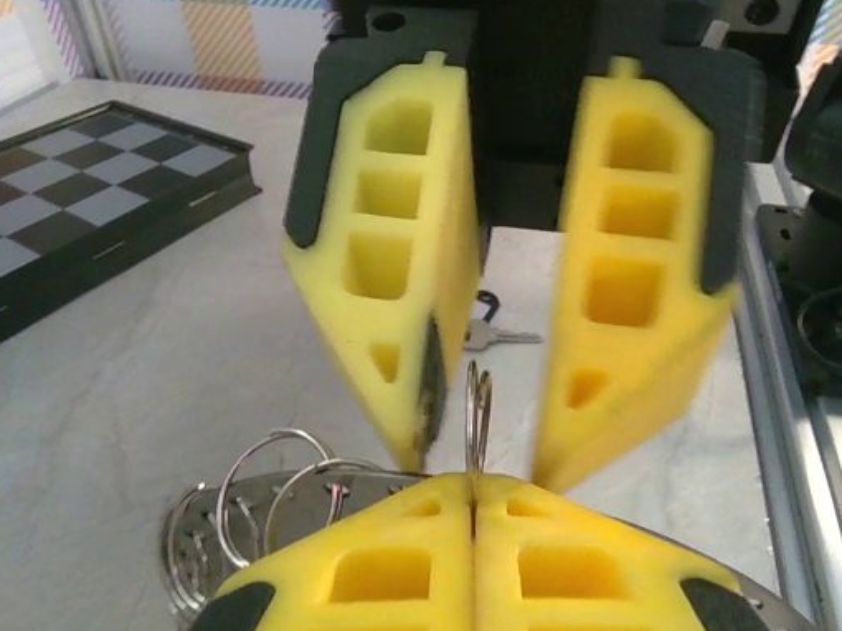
> What is the distance that the fingertips are from the key @ column 484, row 336?
About 30.5 centimeters
